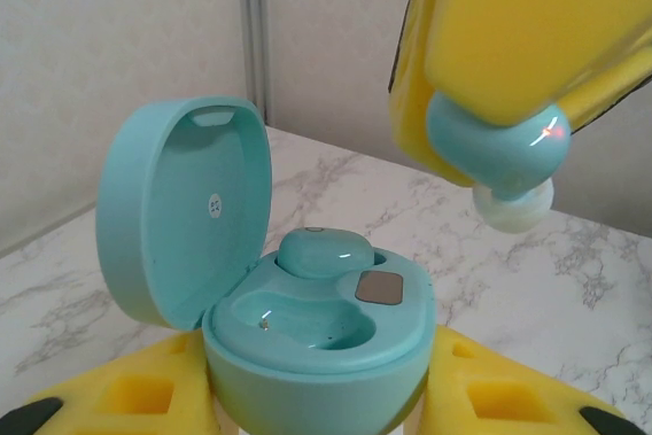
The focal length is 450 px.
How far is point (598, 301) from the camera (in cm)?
49.1
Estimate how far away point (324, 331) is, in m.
0.08
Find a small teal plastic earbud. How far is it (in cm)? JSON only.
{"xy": [313, 253], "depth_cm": 9.6}
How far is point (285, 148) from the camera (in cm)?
78.2
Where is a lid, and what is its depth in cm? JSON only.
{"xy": [186, 177], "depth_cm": 8.9}
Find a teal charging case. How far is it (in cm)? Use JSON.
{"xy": [319, 360], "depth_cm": 6.3}
